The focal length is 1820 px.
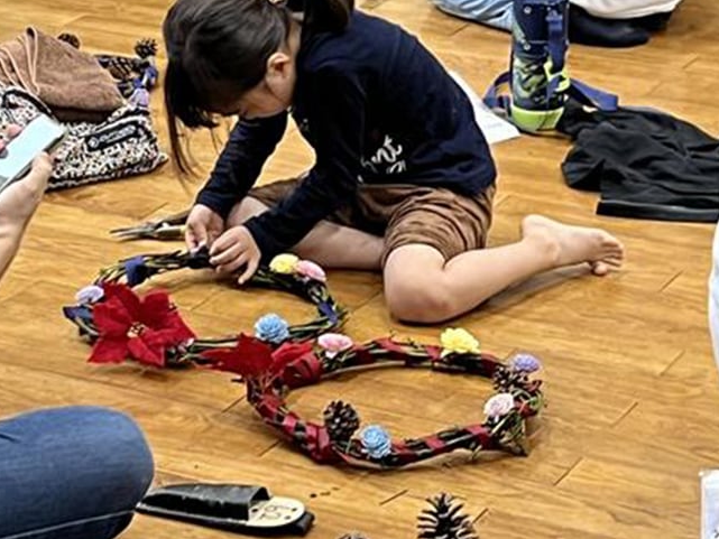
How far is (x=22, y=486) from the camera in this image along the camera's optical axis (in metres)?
1.71

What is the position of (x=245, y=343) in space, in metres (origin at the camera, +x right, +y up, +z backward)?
(-0.14, -0.09, -2.22)

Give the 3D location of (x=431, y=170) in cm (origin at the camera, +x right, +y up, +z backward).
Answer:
(10, 14, -260)

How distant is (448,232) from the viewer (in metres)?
2.53

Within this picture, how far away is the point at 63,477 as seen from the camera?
1.73 m

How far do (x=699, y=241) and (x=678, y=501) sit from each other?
0.76 meters

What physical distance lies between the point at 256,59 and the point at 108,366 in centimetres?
45

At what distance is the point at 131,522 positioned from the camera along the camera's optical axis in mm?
1977

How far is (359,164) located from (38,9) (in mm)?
1430

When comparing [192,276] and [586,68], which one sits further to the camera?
[586,68]

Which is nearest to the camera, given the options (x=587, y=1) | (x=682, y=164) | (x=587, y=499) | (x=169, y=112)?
(x=587, y=499)

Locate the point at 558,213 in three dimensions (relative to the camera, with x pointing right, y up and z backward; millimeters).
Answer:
(303, 86, -2788)

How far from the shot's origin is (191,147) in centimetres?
305

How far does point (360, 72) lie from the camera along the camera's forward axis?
2.47 m

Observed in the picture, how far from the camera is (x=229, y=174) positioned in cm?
264

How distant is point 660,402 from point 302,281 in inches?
21.7

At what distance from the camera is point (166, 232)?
271 centimetres

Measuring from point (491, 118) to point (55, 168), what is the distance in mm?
770

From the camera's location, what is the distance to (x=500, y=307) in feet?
8.19

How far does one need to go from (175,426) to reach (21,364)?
266 millimetres

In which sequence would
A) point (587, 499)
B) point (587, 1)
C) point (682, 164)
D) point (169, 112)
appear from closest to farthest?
point (587, 499) < point (169, 112) < point (682, 164) < point (587, 1)

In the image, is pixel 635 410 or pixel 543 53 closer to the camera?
pixel 635 410
